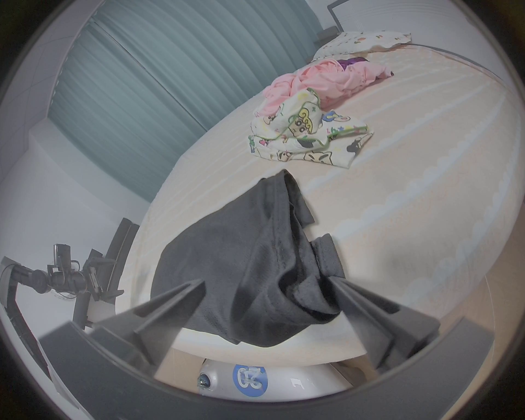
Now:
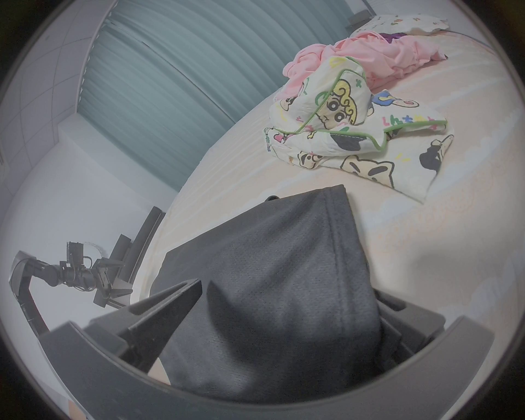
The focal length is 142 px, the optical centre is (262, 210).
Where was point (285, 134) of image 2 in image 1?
[266, 140]
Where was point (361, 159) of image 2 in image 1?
[314, 152]
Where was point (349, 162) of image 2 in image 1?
[308, 155]
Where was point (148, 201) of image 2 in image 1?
[118, 213]
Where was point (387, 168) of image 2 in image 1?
[328, 155]
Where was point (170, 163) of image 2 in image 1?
[140, 172]
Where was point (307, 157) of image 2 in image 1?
[283, 154]
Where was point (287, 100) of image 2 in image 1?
[269, 117]
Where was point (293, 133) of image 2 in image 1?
[273, 139]
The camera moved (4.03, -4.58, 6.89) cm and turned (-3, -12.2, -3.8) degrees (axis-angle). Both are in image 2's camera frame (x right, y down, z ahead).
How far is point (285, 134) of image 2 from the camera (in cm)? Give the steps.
In image 1: (266, 140)
Lens distortion: too large to triangulate
Depth by eye ≈ 16.1 cm
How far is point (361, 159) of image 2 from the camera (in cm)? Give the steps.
In image 1: (314, 152)
Lens distortion: too large to triangulate
Depth by eye ≈ 9.3 cm
